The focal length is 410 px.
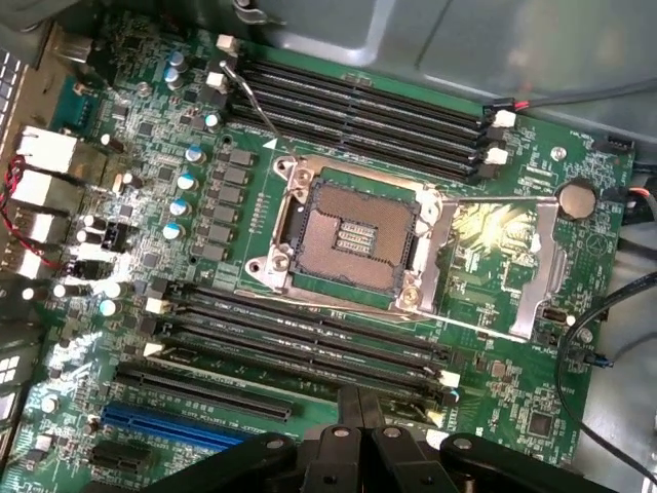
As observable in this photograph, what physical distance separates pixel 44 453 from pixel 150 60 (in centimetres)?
21.2

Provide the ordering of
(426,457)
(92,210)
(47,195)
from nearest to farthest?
(426,457) < (47,195) < (92,210)

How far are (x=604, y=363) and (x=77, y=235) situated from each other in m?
0.27

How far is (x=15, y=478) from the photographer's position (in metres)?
0.20

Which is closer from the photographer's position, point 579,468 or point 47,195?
point 47,195

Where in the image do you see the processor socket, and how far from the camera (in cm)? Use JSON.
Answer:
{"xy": [349, 235], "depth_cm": 21.6}

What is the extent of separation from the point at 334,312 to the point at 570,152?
16.0cm

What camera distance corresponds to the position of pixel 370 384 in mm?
210

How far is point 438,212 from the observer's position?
0.21m

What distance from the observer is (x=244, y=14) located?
0.659 feet

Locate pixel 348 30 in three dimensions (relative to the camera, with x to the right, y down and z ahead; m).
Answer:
(0.010, -0.109, 0.199)

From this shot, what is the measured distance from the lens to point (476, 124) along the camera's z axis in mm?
218

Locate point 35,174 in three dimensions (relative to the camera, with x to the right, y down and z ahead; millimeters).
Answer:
(-134, -35, 183)

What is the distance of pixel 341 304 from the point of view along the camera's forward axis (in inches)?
8.36

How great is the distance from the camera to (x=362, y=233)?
0.22 meters

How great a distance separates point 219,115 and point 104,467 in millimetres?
191

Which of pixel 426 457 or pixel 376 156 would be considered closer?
pixel 426 457

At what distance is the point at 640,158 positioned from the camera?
0.23 meters
